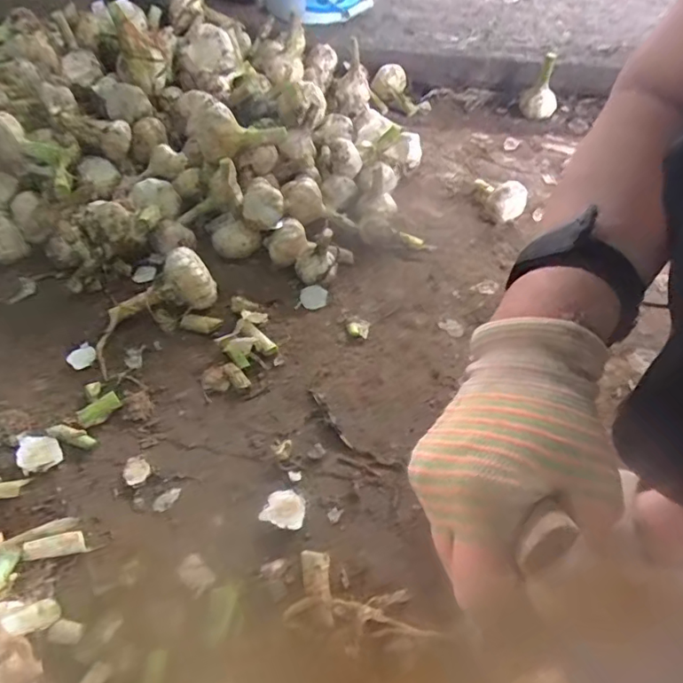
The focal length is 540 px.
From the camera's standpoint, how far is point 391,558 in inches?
17.07

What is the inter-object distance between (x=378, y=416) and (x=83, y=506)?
0.894 ft

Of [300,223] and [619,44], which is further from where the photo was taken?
[619,44]

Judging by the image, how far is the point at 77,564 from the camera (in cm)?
41.9

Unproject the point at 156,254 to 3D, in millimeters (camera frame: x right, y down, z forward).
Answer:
(-235, -111, 689)

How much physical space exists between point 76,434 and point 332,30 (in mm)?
922

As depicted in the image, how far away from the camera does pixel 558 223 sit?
1.005 ft

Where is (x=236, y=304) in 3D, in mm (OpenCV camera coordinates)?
(-122, -43, 630)

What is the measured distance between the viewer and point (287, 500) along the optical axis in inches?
17.90

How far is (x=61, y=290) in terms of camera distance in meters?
0.63

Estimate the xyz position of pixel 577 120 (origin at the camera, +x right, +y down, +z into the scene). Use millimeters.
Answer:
(439, -411, 1006)

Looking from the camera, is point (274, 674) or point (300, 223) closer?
point (274, 674)

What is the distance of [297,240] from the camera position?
0.67 metres

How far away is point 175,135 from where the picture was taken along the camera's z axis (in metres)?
0.80

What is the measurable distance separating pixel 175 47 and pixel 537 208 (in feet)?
2.05

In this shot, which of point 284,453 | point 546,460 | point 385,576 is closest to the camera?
point 546,460

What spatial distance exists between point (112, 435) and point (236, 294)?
0.23 metres

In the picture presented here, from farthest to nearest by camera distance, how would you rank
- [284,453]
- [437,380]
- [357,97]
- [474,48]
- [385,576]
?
1. [474,48]
2. [357,97]
3. [437,380]
4. [284,453]
5. [385,576]

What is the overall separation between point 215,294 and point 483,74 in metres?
0.74

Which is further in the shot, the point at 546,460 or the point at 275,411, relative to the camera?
the point at 275,411

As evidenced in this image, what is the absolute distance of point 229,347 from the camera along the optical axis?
0.58 metres

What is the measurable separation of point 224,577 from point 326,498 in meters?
0.10

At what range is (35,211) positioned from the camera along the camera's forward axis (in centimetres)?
65.2
